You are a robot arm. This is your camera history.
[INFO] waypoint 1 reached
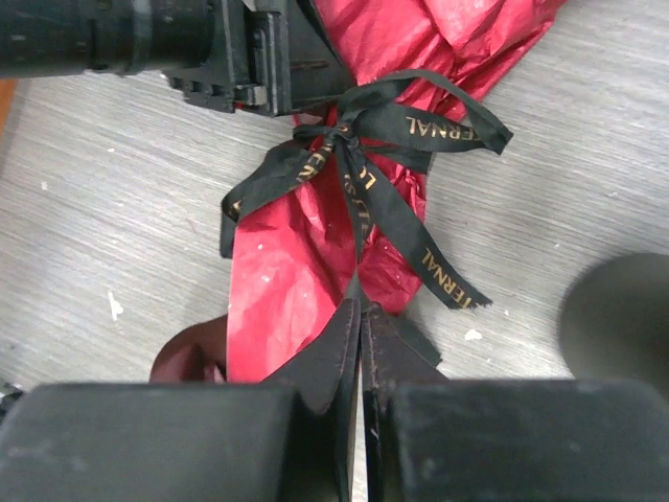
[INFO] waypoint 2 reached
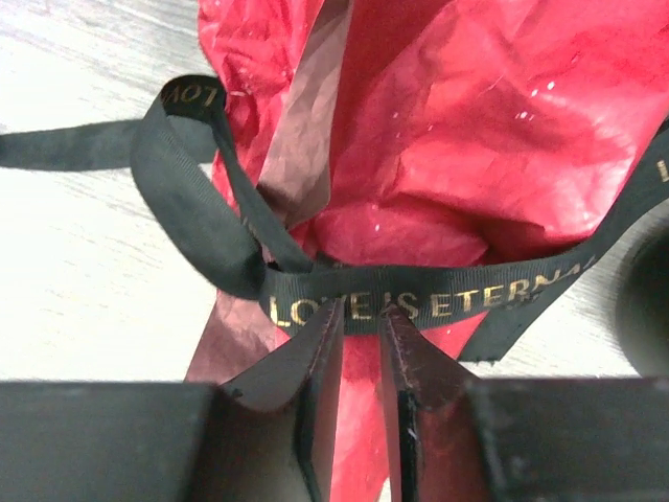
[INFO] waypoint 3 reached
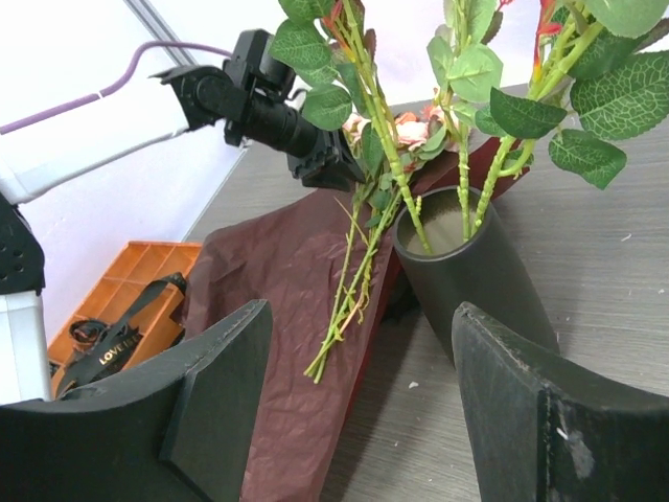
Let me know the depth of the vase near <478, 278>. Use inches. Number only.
11.4

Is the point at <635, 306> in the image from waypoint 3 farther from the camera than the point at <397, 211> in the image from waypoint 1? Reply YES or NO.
YES

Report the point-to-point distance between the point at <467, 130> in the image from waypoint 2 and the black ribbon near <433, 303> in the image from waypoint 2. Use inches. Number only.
2.2

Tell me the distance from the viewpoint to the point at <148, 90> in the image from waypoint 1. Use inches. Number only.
14.5

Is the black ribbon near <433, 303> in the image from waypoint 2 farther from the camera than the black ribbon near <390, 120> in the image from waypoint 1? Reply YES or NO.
NO

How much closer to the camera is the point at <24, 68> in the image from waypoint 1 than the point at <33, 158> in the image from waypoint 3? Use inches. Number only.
9.6

